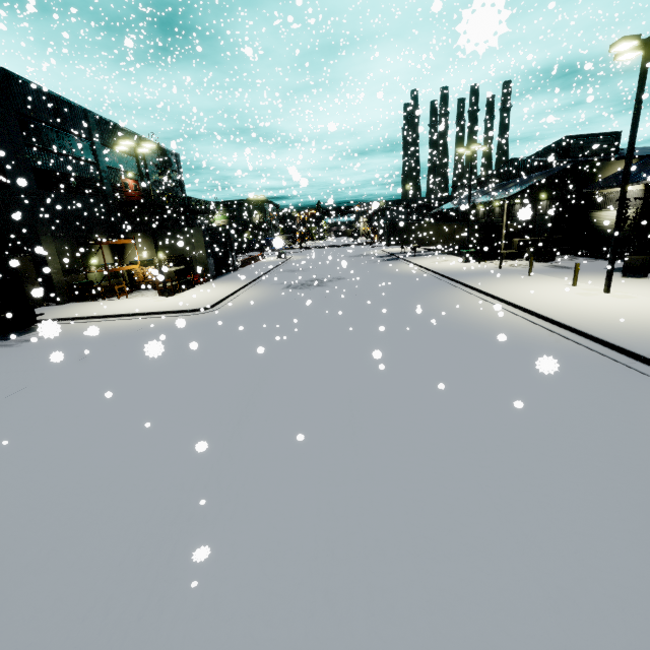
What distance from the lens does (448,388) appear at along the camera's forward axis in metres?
8.07

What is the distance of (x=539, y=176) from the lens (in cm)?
3108

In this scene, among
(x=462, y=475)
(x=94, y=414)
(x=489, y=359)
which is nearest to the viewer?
(x=462, y=475)

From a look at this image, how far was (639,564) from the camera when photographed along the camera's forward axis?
12.3 ft

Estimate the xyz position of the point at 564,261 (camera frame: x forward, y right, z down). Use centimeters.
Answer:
(2695, 1984, -526)

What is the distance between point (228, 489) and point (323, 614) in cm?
249

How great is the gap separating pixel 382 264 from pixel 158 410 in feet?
101

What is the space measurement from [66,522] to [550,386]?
9.92 metres

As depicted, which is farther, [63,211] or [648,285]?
[63,211]

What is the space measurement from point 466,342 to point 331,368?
480 centimetres

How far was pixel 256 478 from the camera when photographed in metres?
5.54

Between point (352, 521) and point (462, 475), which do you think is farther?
point (462, 475)

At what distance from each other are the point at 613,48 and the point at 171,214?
41.3m

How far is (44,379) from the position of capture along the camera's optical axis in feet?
35.0

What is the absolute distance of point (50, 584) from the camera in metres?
4.04

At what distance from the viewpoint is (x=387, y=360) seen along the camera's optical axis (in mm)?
10086

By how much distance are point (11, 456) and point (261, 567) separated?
6.26m

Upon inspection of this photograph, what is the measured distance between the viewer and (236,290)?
2405 centimetres

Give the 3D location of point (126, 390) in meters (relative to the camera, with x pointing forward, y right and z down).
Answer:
(9.35, -5.71, 1.88)

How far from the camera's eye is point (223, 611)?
360cm

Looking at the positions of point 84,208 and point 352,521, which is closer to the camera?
point 352,521

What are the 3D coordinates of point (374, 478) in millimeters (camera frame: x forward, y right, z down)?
(5344, 810, 2530)

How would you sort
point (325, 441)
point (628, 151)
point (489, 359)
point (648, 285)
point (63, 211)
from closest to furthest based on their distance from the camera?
point (325, 441) < point (489, 359) < point (628, 151) < point (648, 285) < point (63, 211)
